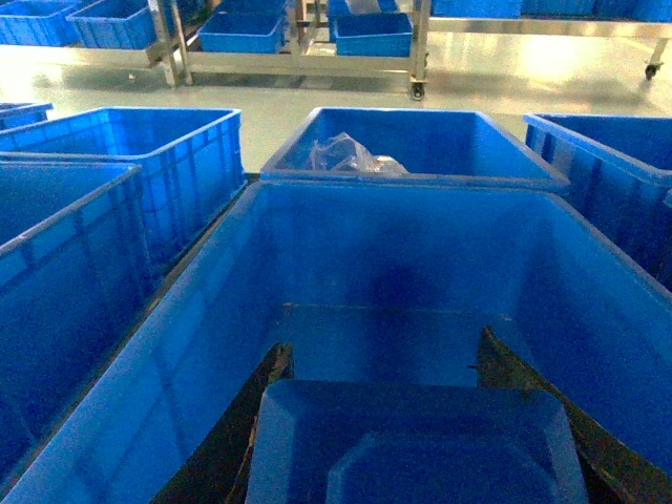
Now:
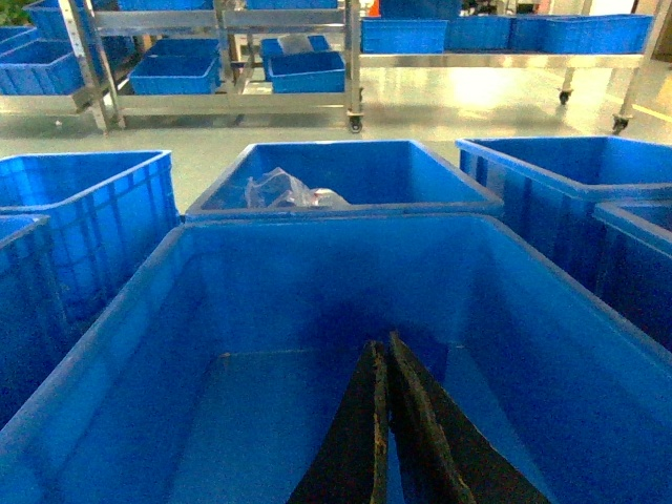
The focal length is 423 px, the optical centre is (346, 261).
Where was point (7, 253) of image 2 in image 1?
[110, 196]
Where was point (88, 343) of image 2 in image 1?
[190, 277]
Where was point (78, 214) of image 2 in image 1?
[162, 165]
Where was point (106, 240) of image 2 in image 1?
[183, 192]
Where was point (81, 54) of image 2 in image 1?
[155, 8]
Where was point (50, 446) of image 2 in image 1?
[167, 354]
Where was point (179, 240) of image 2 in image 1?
[257, 196]
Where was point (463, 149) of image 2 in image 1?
[531, 124]
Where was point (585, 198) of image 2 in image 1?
[657, 184]
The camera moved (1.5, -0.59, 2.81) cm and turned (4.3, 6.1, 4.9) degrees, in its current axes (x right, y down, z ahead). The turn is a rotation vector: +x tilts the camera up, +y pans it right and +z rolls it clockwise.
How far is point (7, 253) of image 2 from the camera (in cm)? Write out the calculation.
Same point in image 1: (110, 196)
Lens distortion: small
Without the rotation = (110, 196) rotated by (-4.3, -6.1, -4.9) degrees = (45, 248)
Shift in x = 45 - 7 = 38 px
Pixels from centre = 45 - 346 = -301 px
Depth = (focal length * move right - pixels from centre * move ahead) / shift = (423 * 1.5 - (-301) * 2.81) / 38 = (634.5 - (-845.81)) / 38 = 1480.31 / 38 = 39.0 cm
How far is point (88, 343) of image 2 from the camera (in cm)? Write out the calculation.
Same point in image 1: (190, 277)
Lens distortion: small
Without the rotation = (190, 277) rotated by (-4.3, -6.1, -4.9) degrees = (139, 326)
Shift in x = 139 - 88 = 51 px
Pixels from centre = 139 - 346 = -207 px
Depth = (focal length * move right - pixels from centre * move ahead) / shift = (423 * 1.5 - (-207) * 2.81) / 51 = (634.5 - (-581.67)) / 51 = 1216.17 / 51 = 23.8 cm
